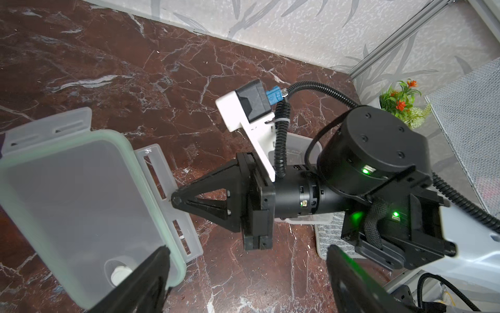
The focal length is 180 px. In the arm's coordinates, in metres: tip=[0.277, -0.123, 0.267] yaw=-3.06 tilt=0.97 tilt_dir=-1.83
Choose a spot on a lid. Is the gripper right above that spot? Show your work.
Lid: pixel (73, 194)
Going straight down, the gripper lands at: (198, 247)
Offset right in the image: about -0.120 m
Offset up in the image: about 0.042 m
Image right, in the arm's axes = (cos(yaw), sin(yaw)) = (cos(-3.06), sin(-3.06)) = (-0.997, -0.082)
Image up, in the arm's axes = (-sin(yaw), cos(yaw)) = (0.082, -0.997)
Move = offset right * image right + offset up * image up = -0.120 * (-0.997, -0.082) + 0.042 * (0.082, -0.997) = (0.123, -0.032) m
Target = tip + move = (0.277, -0.123) + (0.123, -0.032) = (0.400, -0.155) m
Distance to move = sqrt(0.123^2 + (-0.032)^2) = 0.127 m
Lined up (within 0.02 m)? 0.127 >= 0.02, so no
